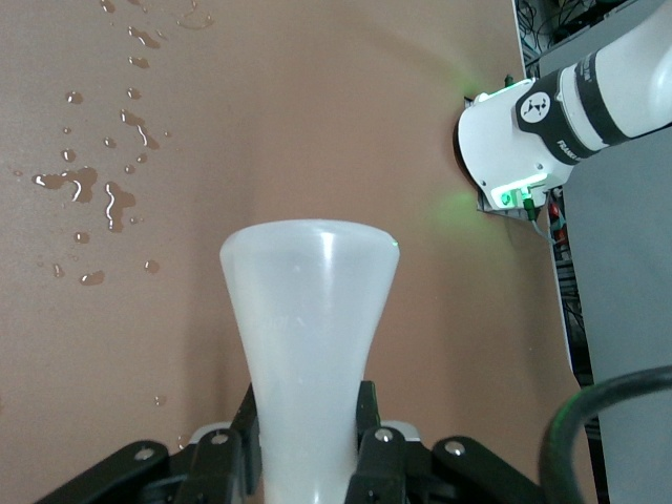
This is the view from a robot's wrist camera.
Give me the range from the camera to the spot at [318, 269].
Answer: approximately 12.8 centimeters
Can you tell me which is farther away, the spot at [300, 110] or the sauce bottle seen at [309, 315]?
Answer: the spot at [300, 110]
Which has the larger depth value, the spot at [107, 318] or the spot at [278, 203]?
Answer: the spot at [278, 203]
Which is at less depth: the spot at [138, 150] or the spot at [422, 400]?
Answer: the spot at [138, 150]
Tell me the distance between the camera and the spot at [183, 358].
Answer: approximately 31.9 centimeters
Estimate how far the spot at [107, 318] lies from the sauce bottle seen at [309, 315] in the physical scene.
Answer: approximately 23.2 centimeters
